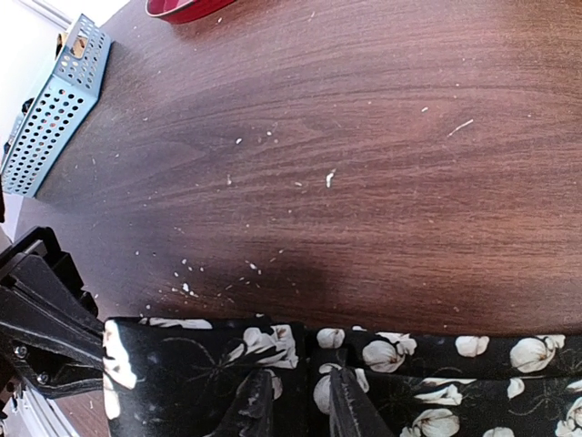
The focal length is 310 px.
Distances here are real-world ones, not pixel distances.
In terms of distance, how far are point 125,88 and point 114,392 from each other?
13.27 inches

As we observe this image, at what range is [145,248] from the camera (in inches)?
7.77

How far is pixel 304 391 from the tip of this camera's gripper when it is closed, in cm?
0.9

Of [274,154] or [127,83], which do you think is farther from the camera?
[127,83]

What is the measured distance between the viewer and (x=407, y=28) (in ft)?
0.461

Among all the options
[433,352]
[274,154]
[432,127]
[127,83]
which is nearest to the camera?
[433,352]

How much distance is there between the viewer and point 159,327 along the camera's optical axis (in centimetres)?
7.7

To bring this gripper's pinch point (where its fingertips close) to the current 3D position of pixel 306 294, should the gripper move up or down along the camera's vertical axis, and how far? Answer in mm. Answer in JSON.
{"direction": "up", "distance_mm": 21}

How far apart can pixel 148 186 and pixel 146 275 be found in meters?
0.068

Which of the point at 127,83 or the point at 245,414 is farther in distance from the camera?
the point at 127,83

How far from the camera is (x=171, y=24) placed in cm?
29.7

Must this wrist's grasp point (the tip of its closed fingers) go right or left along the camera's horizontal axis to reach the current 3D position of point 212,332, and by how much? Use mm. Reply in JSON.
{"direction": "left", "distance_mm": 26}

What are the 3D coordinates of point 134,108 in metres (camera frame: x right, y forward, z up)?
(-0.162, 0.269, 0.108)

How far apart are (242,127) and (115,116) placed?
0.209 meters

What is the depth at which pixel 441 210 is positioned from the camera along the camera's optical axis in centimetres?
11.2

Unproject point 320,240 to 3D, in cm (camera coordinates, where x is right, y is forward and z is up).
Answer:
(1.1, 13.5, -1.1)

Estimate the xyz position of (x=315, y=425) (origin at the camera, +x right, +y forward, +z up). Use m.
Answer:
(0.007, 0.097, -0.078)

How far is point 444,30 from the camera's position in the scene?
5.10 inches

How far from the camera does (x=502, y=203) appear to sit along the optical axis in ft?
0.331

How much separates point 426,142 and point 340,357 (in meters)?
0.095

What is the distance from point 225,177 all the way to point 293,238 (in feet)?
0.198

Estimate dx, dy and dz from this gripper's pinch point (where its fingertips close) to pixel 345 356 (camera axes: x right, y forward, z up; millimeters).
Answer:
(17, 16, 2)

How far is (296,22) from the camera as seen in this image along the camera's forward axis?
184 mm

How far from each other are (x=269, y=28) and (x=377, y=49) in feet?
0.306

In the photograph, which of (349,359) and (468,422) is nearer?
(468,422)

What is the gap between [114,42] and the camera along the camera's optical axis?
41.2 centimetres

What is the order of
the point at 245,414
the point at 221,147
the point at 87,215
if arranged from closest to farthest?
the point at 245,414 < the point at 221,147 < the point at 87,215
